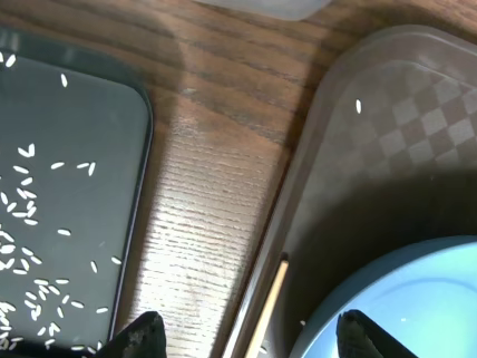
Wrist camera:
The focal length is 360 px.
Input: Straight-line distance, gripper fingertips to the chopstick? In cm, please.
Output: 12.9
